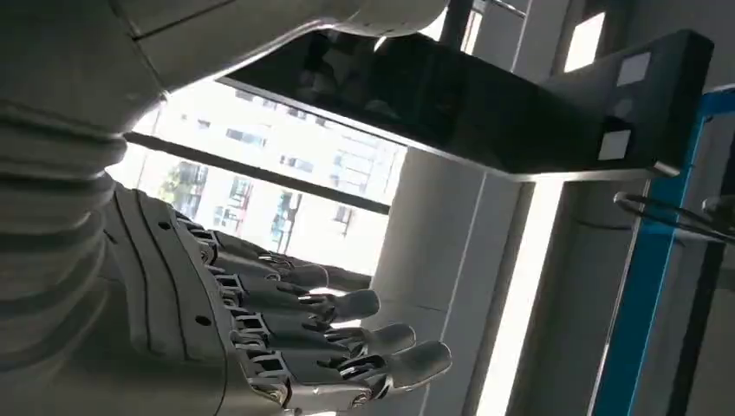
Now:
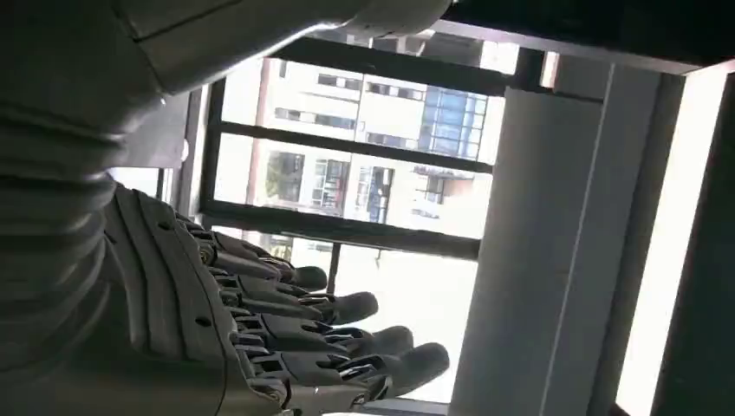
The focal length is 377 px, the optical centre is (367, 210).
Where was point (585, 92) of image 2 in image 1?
hidden
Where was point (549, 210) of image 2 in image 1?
[440, 249]
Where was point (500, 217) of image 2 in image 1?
[396, 252]
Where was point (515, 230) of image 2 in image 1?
[408, 266]
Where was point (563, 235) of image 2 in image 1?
[450, 273]
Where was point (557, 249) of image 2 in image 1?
[444, 286]
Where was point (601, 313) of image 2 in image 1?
[475, 347]
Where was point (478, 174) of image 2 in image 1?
[381, 209]
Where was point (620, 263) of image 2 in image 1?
[494, 303]
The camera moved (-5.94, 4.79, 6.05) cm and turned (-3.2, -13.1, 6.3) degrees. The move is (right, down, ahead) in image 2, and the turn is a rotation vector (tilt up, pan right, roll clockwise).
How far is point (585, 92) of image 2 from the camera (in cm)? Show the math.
Match in image 1: hidden, so can't triangulate
Depth ≈ 249.6 cm
